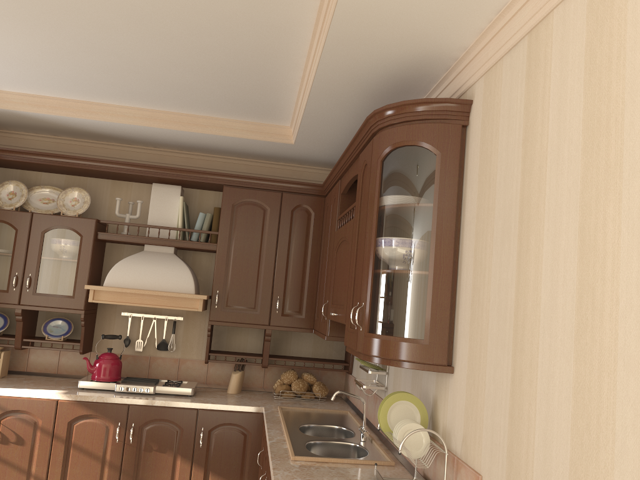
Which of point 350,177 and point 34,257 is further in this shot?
point 34,257

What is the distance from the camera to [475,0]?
5.79 ft

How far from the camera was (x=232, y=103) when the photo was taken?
3.22 metres

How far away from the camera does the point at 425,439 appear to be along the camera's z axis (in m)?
2.00

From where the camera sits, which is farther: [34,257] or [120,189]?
[120,189]

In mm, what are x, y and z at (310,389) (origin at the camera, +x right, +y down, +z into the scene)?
(-63, 1032, 3836)

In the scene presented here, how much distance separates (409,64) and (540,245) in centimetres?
109

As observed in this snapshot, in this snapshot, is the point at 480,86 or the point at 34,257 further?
the point at 34,257

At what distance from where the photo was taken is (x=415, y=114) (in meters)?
2.16

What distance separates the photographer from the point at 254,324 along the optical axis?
3719 mm

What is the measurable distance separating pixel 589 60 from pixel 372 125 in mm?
1104

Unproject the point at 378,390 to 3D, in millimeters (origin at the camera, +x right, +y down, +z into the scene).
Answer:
(324, 837, 3075)

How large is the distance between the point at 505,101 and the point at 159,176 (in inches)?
100

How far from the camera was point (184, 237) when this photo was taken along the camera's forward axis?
3.96 m

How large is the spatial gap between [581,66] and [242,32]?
4.71ft

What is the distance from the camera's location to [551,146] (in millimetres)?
1491

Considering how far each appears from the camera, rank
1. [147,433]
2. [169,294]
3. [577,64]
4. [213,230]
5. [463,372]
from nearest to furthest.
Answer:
[577,64]
[463,372]
[147,433]
[169,294]
[213,230]

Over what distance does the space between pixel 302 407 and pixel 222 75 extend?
6.54 feet

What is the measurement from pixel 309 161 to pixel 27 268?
2.00 metres

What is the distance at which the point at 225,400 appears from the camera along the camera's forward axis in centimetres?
349

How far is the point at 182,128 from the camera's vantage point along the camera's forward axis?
11.5 ft

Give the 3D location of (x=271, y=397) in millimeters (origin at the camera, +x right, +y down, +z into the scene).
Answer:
(-326, 1064, 3736)

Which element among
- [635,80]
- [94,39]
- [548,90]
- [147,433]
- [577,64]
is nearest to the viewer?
[635,80]
